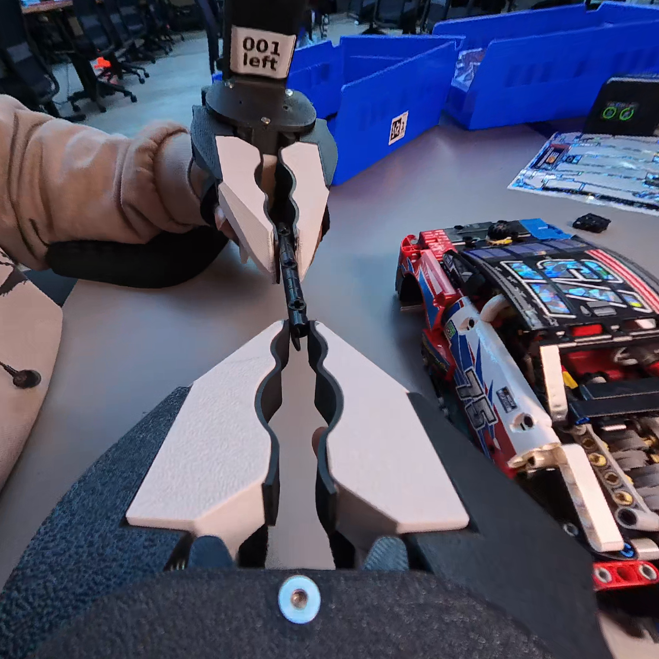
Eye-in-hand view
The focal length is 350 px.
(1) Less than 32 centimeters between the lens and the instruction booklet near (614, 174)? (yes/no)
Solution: no
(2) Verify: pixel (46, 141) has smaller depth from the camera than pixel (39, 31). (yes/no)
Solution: yes
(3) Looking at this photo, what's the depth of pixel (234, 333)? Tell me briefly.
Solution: About 27.0 centimeters from the camera.
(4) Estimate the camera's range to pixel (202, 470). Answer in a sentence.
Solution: Its depth is about 6.8 centimeters.
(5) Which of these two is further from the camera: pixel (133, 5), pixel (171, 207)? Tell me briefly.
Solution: Pixel (133, 5), I'd say.
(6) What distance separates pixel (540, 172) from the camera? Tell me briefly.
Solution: Roughly 44.4 centimeters.
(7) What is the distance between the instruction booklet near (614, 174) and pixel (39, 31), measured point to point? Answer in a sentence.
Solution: I'd say 539.9 centimeters.
